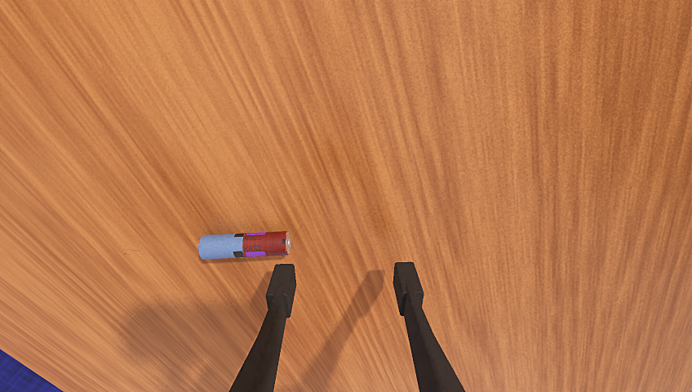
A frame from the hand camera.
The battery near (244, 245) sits 16.5 cm from the camera.
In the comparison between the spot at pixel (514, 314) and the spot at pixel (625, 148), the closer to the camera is the spot at pixel (625, 148).
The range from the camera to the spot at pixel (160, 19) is 12.4 cm.
